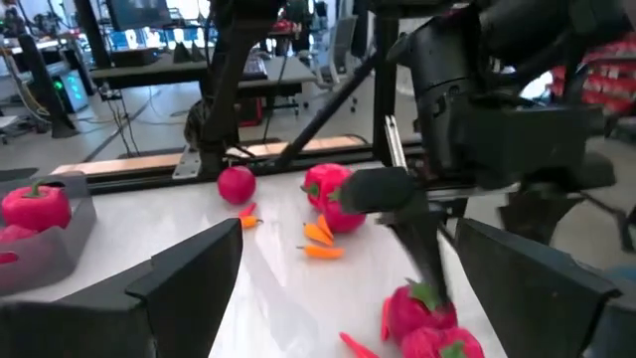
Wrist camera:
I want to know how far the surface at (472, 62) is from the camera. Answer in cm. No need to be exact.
21 centimetres
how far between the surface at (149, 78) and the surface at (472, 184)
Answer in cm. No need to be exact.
122 centimetres
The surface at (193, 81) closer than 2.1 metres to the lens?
yes
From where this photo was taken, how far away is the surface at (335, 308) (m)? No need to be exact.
0.39 metres
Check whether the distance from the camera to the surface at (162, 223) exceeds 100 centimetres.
no
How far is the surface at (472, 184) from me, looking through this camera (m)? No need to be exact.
0.22 metres
